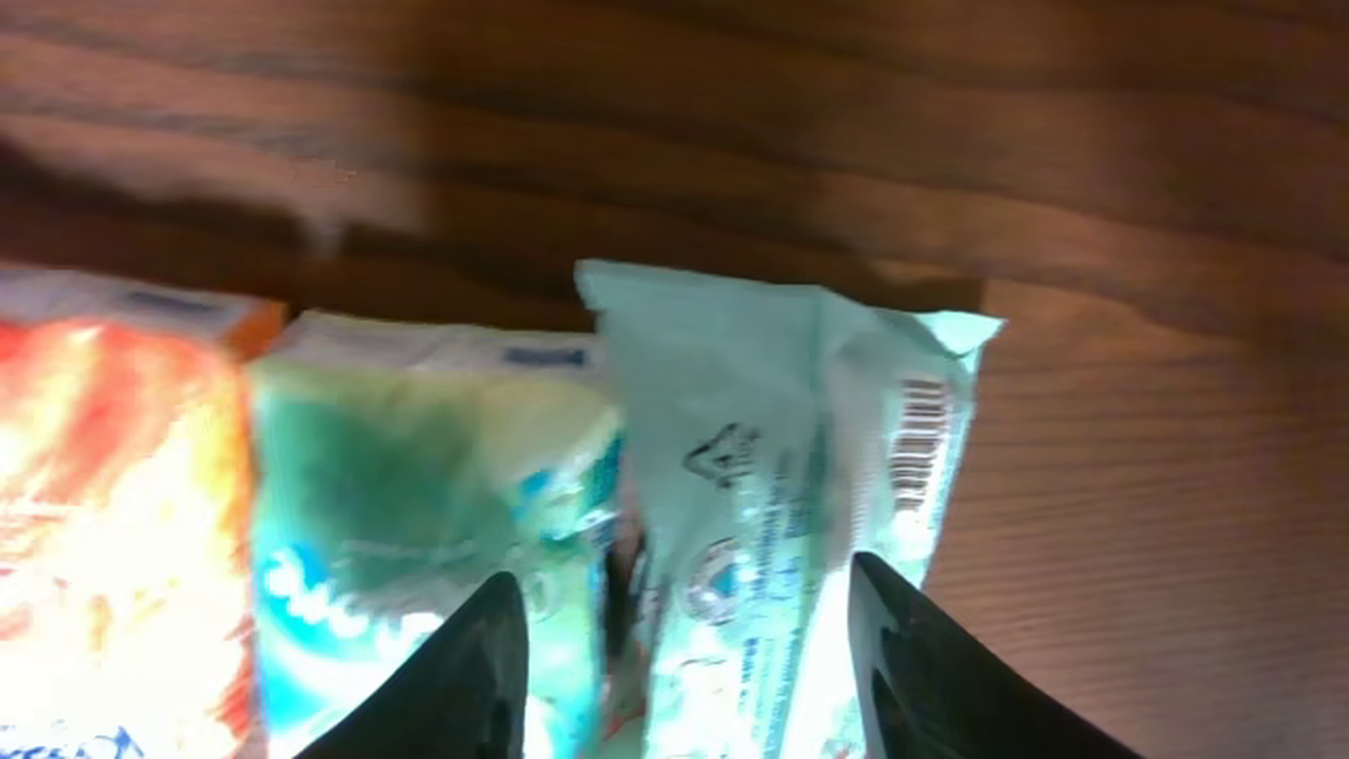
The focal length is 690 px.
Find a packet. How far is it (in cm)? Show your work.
Pixel: (437, 429)
Opposite edges: (253, 535), (595, 535)
Size in the image = 595 - 253 = 342 px
True size: about 4.5 cm
Depth = focal length * true size / size in the image = 690 * 4.5 / 342 = 9.1 cm
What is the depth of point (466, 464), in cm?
9.0
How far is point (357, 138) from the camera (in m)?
0.105
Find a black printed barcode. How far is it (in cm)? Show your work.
Pixel: (924, 424)
Opposite edges: (908, 509), (930, 380)
Size in the image = sqrt((930 - 908)^2 + (509 - 380)^2) = 131 px
True size: about 2.2 cm
Depth = focal length * true size / size in the image = 690 * 2.2 / 131 = 11.6 cm
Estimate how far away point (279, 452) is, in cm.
8.8
